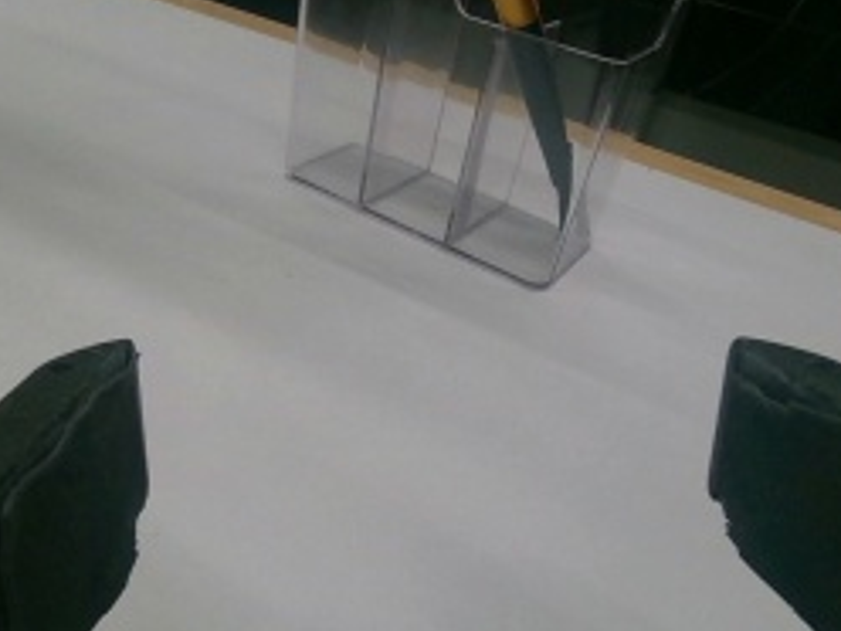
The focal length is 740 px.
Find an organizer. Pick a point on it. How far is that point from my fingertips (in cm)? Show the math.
Where the fingertips would meet: at (419, 375), depth ~ 11.2 cm
Organizer: at (415, 120), depth ~ 27.4 cm
Forward = object depth - fingertip depth = 27.4 - 11.2 = 16.2 cm
Right of the fingertips ~ 1.1 cm
Down from the fingertips ~ -8.5 cm
Distance = sqrt(forward**2 + right**2 + down**2) = sqrt(16.2**2 + 1.1**2 + (-8.5)**2) = 18.3 cm
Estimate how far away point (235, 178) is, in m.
0.318
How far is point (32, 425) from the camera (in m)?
0.071
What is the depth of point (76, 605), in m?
0.073
